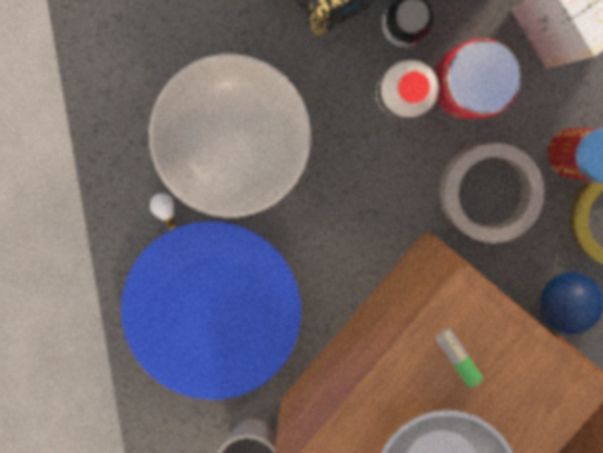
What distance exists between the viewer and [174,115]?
111.4 centimetres

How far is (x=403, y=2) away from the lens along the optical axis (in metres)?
1.019

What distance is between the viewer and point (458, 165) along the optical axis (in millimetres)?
1088

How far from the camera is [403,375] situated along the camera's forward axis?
2.839ft

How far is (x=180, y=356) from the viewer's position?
45.34 inches

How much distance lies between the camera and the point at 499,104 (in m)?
1.013

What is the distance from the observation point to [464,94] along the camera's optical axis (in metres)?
1.012

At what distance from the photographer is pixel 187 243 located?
3.721 feet

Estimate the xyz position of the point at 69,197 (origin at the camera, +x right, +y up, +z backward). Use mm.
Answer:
(-406, 50, -1830)

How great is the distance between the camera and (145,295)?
3.745ft
